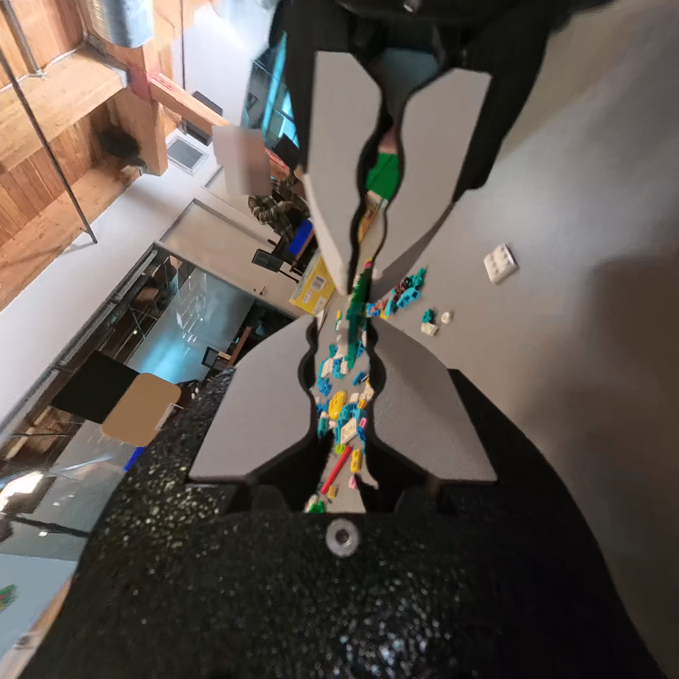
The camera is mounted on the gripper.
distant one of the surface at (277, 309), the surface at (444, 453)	the surface at (277, 309)
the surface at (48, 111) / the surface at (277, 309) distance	2.9 meters
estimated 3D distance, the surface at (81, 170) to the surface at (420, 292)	5.0 meters
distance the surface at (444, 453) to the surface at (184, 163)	5.6 meters
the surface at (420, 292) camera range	0.3 meters
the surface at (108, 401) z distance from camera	1.4 meters
